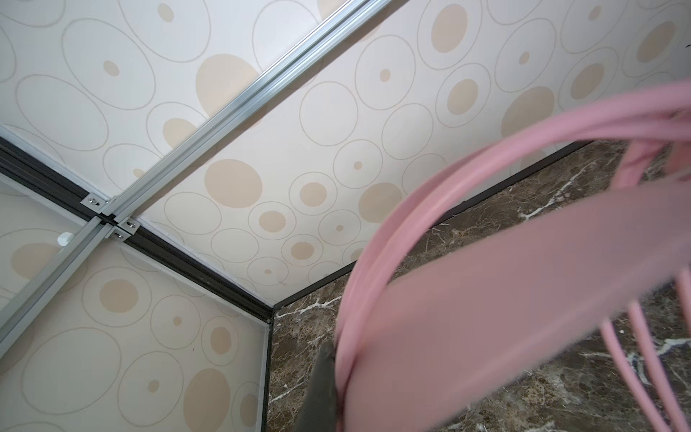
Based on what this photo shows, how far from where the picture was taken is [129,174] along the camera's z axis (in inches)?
17.04

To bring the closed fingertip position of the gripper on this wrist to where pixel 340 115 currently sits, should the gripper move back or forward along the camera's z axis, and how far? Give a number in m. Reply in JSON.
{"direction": "forward", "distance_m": 0.337}

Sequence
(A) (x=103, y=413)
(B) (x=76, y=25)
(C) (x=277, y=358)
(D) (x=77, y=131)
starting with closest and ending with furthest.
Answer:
(B) (x=76, y=25) < (A) (x=103, y=413) < (D) (x=77, y=131) < (C) (x=277, y=358)

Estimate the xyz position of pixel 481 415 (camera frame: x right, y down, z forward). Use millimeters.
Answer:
(194, 259, 335)

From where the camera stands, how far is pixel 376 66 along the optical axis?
0.39m

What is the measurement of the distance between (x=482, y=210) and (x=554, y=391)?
30.8cm

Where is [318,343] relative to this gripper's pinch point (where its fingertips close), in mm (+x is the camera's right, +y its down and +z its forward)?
(-53, 215, 445)

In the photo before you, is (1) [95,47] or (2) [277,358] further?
(2) [277,358]

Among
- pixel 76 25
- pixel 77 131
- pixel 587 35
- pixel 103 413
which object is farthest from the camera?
pixel 587 35

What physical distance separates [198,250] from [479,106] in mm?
659

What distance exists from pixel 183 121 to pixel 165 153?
0.07 metres

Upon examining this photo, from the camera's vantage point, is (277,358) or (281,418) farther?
(277,358)

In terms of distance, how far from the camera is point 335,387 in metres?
0.07

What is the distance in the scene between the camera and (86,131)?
0.38 m

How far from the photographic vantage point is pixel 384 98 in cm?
42.6

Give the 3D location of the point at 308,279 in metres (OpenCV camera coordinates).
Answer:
(-0.093, 0.168, 0.676)

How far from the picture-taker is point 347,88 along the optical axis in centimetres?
40.6

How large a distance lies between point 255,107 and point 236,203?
0.21m

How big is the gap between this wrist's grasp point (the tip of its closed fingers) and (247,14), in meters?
0.41

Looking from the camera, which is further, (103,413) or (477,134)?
(477,134)

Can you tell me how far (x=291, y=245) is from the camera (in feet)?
1.95

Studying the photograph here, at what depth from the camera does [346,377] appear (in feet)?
0.23

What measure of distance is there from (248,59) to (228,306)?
0.54m

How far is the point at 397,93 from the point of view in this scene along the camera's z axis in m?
0.42

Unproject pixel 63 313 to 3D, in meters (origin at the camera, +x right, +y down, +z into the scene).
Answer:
(-0.417, 0.136, 0.361)

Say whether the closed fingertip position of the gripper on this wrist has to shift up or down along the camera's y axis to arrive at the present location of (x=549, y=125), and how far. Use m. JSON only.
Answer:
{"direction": "up", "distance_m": 0.070}

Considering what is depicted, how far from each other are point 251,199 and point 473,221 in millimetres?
472
